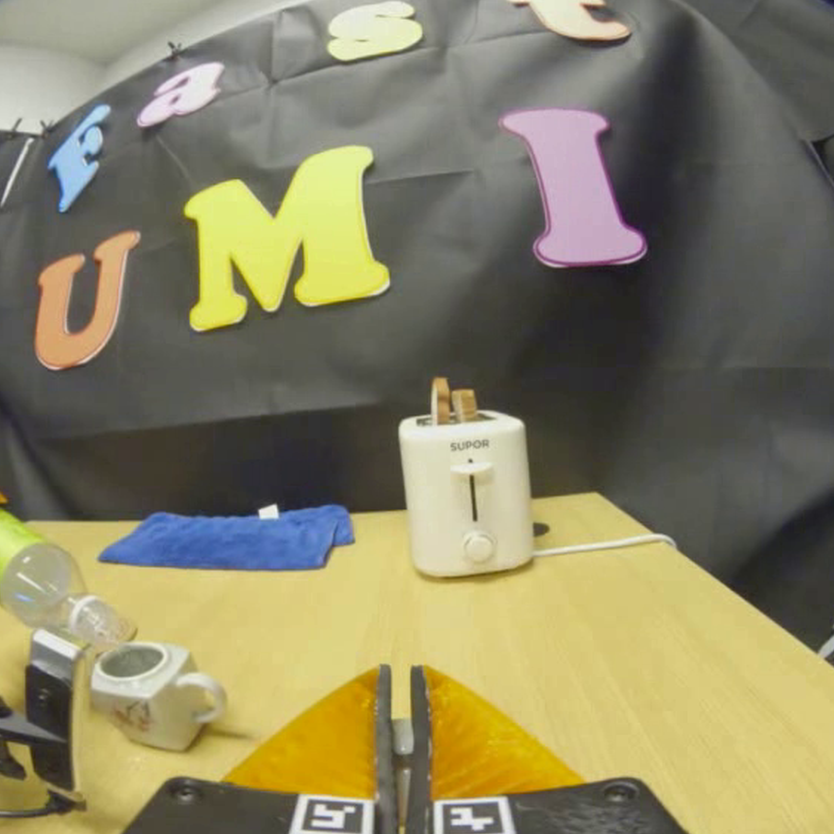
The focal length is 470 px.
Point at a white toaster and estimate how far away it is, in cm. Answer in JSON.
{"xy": [465, 459], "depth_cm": 42.7}
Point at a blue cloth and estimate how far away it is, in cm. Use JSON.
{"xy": [175, 541], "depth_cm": 59.2}
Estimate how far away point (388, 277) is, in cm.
63.3
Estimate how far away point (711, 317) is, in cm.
52.1
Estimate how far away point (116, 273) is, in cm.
73.6
